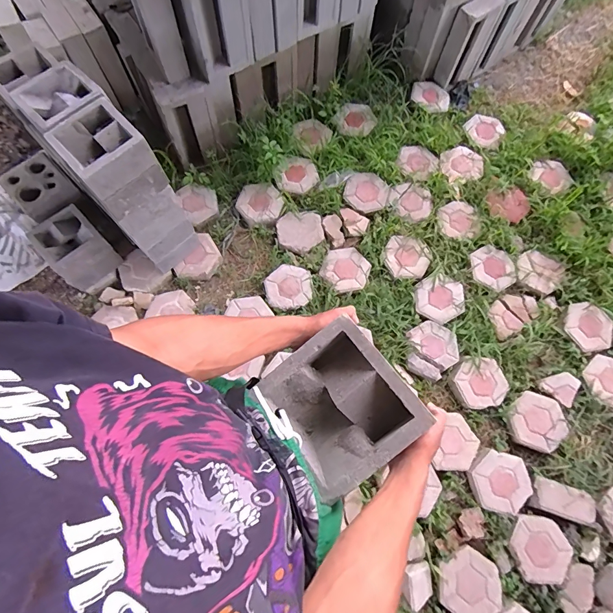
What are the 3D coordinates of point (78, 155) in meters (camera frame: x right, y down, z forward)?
(-0.614, -0.405, 0.992)

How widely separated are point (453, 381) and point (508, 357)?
24.2 cm

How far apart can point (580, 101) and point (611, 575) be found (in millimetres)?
1946

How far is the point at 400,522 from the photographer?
1.387 ft

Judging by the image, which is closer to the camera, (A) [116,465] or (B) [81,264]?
(A) [116,465]

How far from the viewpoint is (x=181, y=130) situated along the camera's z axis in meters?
1.437

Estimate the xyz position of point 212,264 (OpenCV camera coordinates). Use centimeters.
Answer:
(-38.2, -17.2, 149.5)

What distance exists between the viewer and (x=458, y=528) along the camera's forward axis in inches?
49.56

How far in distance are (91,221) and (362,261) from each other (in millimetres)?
1046

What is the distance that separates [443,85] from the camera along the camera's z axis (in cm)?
175.5

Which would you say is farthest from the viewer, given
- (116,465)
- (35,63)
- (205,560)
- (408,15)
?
(408,15)

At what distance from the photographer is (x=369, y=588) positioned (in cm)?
34.8

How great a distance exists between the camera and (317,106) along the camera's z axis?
1673 mm

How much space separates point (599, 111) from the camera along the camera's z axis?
5.582ft

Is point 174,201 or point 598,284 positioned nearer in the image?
point 174,201

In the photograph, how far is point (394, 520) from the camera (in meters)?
0.423

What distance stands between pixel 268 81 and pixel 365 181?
559mm

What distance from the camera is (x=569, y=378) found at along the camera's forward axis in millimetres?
1374

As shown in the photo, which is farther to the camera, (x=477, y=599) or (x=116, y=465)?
(x=477, y=599)

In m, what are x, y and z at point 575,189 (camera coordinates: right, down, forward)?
(1.142, -0.497, 1.570)

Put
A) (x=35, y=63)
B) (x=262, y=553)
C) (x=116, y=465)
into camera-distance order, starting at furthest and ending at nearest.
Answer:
(x=35, y=63) > (x=262, y=553) > (x=116, y=465)

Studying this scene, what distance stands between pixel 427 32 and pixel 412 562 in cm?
205.6

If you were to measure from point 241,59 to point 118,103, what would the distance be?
0.693 meters
